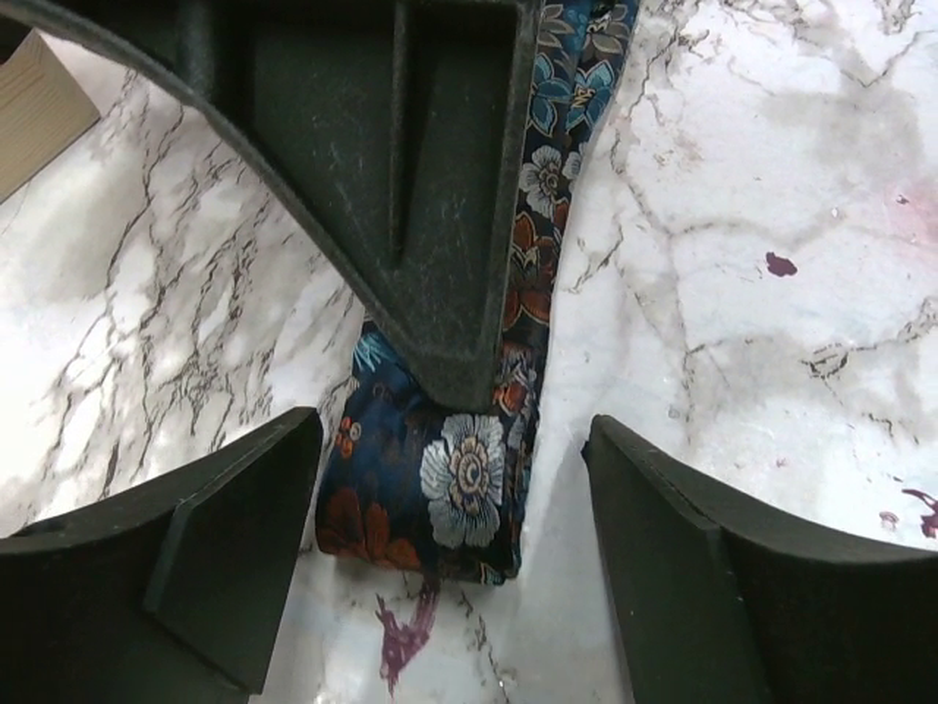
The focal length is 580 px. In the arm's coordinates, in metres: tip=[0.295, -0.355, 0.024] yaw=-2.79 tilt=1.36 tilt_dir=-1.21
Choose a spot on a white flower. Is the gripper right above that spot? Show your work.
White flower: pixel (463, 465)
Spot straight below the gripper: (448, 431)
Offset right in the picture ≈ 0.007 m
Offset up in the picture ≈ -0.019 m
Picture right, in the arm's axes = (cos(yaw), sin(yaw)) = (cos(-2.79), sin(-2.79)) = (-0.939, -0.344)
Picture up, in the arm's axes = (-sin(yaw), cos(yaw)) = (0.344, -0.939)
Move = offset right * picture right + offset up * picture up = 0.007 * (-0.939, -0.344) + (-0.019) * (0.344, -0.939) = (-0.013, 0.015) m
Goal = tip + move = (0.295, -0.355) + (-0.013, 0.015) = (0.282, -0.340) m
Distance to move = sqrt((-0.013)^2 + 0.015^2) = 0.01985 m
Lined up (within 0.02 m)? 0.01985 < 0.02, so yes
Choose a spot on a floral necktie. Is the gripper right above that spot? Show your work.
Floral necktie: pixel (425, 480)
Spot straight below the gripper: (448, 431)
Offset right in the picture ≈ -0.001 m
Offset up in the picture ≈ -0.021 m
Picture right, in the arm's axes = (cos(yaw), sin(yaw)) = (cos(-2.79), sin(-2.79)) = (-0.939, -0.344)
Picture up, in the arm's axes = (-sin(yaw), cos(yaw)) = (0.344, -0.939)
Move = offset right * picture right + offset up * picture up = -0.001 * (-0.939, -0.344) + (-0.021) * (0.344, -0.939) = (-0.006, 0.020) m
Goal = tip + move = (0.295, -0.355) + (-0.006, 0.020) = (0.289, -0.335) m
Distance to move = sqrt((-0.006)^2 + 0.020^2) = 0.021 m
Lined up (within 0.02 m)? 0.021 >= 0.02, so no
